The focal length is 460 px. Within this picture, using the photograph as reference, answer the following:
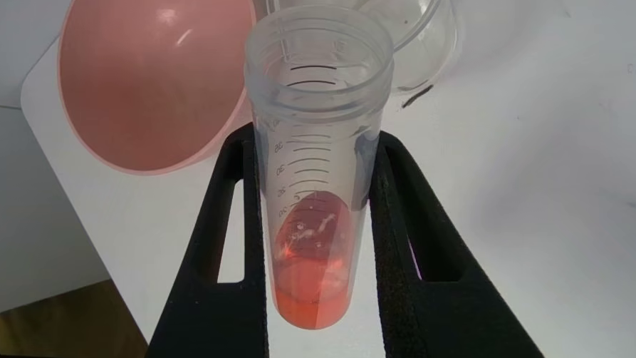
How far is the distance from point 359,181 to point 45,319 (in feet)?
5.352

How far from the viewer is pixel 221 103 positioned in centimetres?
33.0

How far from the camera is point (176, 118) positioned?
0.334 m

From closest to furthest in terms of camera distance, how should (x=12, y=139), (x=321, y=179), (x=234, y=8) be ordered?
1. (x=321, y=179)
2. (x=234, y=8)
3. (x=12, y=139)

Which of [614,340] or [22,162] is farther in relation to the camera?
[22,162]

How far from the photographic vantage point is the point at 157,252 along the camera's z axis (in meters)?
0.360

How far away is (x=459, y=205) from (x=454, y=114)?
55 mm

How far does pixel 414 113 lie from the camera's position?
11.59 inches

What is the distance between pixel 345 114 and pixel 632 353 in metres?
0.251

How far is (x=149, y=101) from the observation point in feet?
1.091

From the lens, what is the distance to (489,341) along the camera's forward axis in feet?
0.234

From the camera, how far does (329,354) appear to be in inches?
12.41

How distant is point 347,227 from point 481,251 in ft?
0.610

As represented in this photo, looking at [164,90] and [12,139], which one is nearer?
[164,90]

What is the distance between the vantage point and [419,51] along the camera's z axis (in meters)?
0.290

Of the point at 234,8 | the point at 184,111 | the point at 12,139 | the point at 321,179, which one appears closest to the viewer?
the point at 321,179

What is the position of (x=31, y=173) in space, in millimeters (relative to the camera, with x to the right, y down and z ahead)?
(-338, -6, 511)

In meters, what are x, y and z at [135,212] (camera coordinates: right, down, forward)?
(-0.150, 0.028, 0.366)

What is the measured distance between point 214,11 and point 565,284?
0.915 ft

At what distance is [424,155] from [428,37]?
7.4 cm

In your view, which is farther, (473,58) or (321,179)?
(473,58)

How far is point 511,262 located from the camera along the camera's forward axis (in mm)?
279

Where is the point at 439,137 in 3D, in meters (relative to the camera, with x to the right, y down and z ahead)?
(0.074, -0.026, 0.290)
